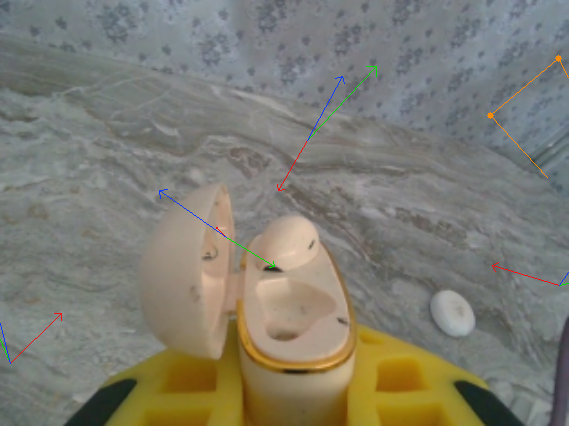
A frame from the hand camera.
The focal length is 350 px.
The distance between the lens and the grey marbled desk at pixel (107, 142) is 13.3 inches.
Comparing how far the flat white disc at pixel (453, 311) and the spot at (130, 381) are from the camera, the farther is the flat white disc at pixel (453, 311).
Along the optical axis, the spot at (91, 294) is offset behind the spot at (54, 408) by 1.8 inches.
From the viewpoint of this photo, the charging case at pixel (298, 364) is 2.2 inches away.
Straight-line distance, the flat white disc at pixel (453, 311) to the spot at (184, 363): 14.2 inches.
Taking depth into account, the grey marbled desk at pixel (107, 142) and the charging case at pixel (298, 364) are 13.6 inches apart.
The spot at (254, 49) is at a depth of 17.9 inches.
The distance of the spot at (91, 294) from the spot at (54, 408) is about 2.9 inches.
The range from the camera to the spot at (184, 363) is 2.7 inches.
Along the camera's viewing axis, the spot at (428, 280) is 15.8 inches out.
